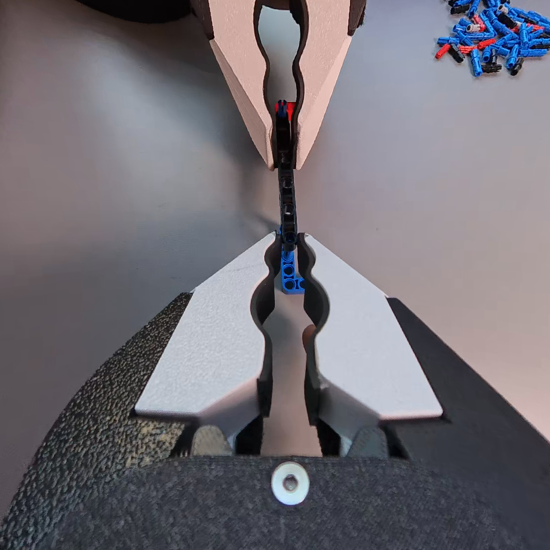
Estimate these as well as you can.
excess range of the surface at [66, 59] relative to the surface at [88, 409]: 147 mm
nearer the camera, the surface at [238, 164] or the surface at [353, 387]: the surface at [353, 387]
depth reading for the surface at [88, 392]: 72 mm
